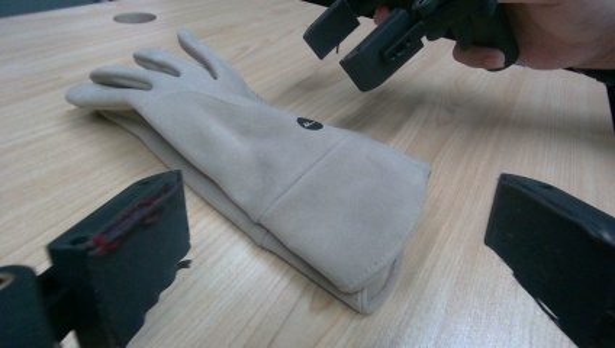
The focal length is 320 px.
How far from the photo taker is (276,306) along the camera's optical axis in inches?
5.20

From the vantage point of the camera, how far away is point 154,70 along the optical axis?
211mm

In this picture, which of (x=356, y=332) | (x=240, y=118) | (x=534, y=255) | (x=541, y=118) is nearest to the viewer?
(x=534, y=255)

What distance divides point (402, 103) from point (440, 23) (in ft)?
0.409

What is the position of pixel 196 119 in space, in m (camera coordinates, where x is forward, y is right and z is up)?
(0.172, -0.061, 0.030)

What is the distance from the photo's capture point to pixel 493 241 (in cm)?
8.7

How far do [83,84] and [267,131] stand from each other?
141 millimetres

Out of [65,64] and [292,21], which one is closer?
[65,64]

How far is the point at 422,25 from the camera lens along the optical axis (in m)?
0.158

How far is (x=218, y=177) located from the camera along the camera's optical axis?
16.5cm

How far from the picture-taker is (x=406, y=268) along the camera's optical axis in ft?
0.494

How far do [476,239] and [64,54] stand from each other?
380 millimetres

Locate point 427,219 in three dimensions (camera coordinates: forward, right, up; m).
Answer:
(0.176, 0.067, -0.025)

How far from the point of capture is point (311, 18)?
45.8 cm

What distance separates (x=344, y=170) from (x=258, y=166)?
0.143ft

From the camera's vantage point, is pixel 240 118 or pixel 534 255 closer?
pixel 534 255

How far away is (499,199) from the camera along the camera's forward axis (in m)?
0.083

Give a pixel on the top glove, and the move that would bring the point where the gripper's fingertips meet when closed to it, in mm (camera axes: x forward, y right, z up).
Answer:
(276, 160), offset (46, -25, 15)
